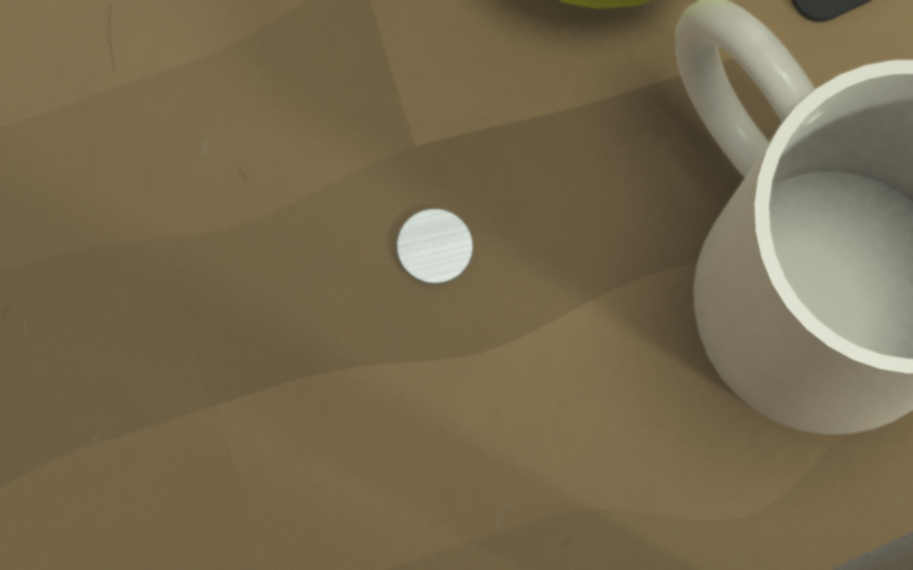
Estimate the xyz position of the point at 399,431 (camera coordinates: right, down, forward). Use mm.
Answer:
(-14, 35, 715)

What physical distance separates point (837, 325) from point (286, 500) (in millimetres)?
140

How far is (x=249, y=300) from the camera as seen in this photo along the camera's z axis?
28.32 inches

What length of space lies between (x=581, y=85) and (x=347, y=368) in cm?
9.2

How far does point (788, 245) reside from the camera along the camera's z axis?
72.4cm

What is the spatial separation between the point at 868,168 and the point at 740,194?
0.070 metres

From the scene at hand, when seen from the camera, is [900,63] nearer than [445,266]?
Yes

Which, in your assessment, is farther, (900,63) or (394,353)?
(394,353)

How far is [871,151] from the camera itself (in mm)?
703

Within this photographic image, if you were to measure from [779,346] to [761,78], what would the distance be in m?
0.059

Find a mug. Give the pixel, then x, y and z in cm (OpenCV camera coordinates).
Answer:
[813, 228], at (8.7, -1.4, 72.5)

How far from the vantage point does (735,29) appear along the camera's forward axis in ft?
2.126

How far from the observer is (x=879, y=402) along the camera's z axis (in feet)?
2.182

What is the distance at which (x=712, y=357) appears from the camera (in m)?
0.717

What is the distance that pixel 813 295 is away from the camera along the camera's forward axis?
0.722m

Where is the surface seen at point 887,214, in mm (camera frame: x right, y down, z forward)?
(106, -17, 726)

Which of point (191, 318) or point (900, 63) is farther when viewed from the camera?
point (191, 318)

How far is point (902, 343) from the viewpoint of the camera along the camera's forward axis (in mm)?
721
